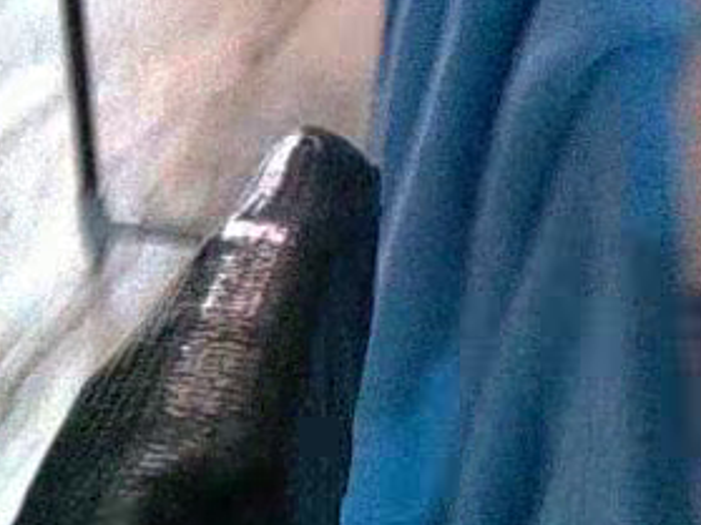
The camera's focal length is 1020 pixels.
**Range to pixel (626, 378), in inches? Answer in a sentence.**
Pixel (626, 378) sits 3.6 in from the camera.

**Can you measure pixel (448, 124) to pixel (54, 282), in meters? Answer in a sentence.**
As the crow flies, pixel (448, 124) to pixel (54, 282) is 0.817 m.

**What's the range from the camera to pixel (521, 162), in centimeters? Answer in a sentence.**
Looking through the camera, pixel (521, 162) is about 11.0 cm away.

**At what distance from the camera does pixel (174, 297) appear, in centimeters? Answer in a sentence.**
In camera coordinates, pixel (174, 297) has a depth of 7.2 cm.

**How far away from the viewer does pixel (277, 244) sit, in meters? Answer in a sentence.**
In this image, the depth of pixel (277, 244) is roughly 0.075 m.

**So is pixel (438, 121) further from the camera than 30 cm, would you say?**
Nope.

